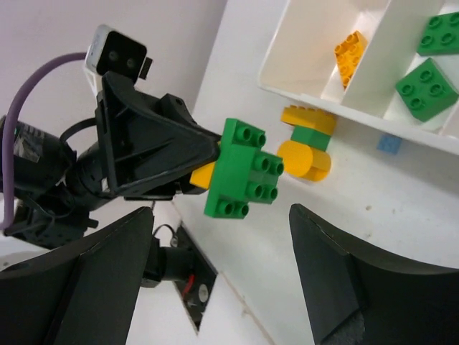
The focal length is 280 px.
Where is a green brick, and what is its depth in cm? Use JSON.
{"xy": [424, 90], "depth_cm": 22.8}
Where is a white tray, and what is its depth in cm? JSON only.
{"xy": [298, 71], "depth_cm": 32.9}
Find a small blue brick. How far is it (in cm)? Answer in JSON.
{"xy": [389, 143], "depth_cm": 25.9}
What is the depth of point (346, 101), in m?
0.244
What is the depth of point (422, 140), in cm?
15.8
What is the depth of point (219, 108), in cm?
59.6
